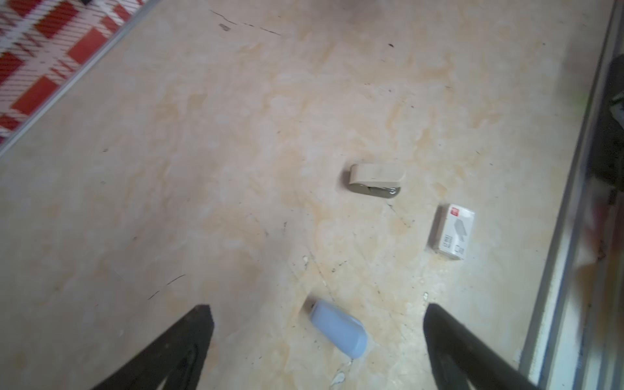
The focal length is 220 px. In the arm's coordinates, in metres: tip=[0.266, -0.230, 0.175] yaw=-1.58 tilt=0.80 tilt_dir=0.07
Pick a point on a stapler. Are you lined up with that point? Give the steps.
Stapler: at (377, 174)
Going straight down, the gripper lands at: (325, 290)
Gap right in the image ≈ 0.063 m
Gap up in the image ≈ 0.120 m
Image right, in the arm's axes = (cos(yaw), sin(yaw)) = (cos(-1.58), sin(-1.58)) = (-0.009, -1.000)
Image up, in the arm's axes = (-sin(yaw), cos(yaw)) = (1.000, -0.009)
Move = gap right · image right + gap up · image up = 0.063 · (-0.009, -1.000) + 0.120 · (1.000, -0.009) = (0.119, -0.064) m
Goal = tip + move = (0.266, -0.230) + (0.119, -0.064) = (0.385, -0.294) m
Distance to move = √(0.119² + (-0.064)²) = 0.135 m
Lined up (within 0.02 m)? 0.135 ≥ 0.02, so no
